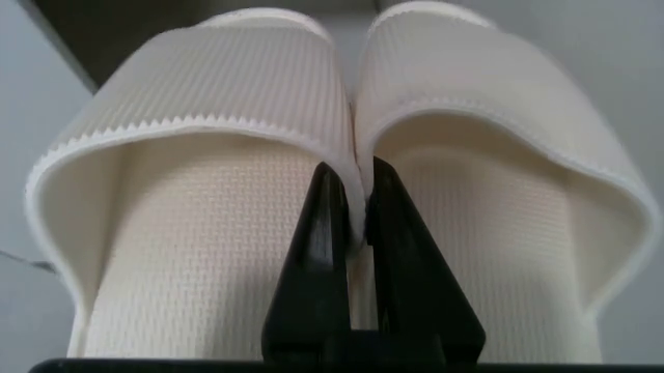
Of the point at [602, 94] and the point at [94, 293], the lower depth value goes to the point at [94, 293].
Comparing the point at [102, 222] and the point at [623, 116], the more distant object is the point at [623, 116].
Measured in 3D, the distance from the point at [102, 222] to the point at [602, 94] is 16 inches.
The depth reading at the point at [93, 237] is 6 inches.
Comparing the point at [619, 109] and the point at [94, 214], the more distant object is the point at [619, 109].
